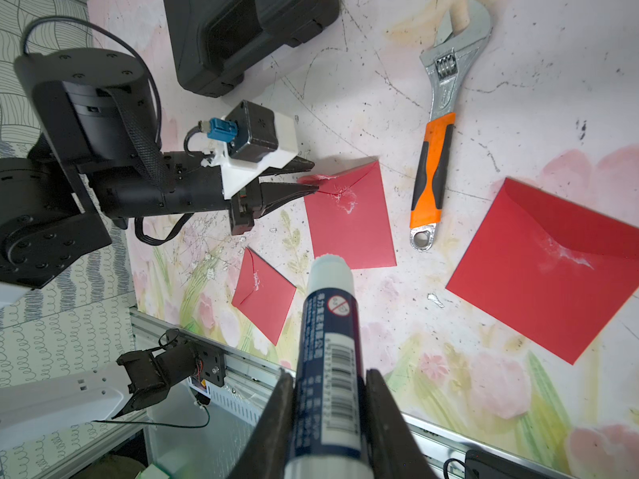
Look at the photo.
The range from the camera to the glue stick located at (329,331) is 3.8 inches.
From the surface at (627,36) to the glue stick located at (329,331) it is 10.7 inches.
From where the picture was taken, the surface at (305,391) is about 3.3 inches away.
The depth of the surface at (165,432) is 28.3 inches.
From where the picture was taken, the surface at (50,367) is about 24.7 inches away.
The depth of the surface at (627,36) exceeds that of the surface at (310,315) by 2.8 inches.
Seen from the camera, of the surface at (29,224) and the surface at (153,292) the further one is the surface at (153,292).
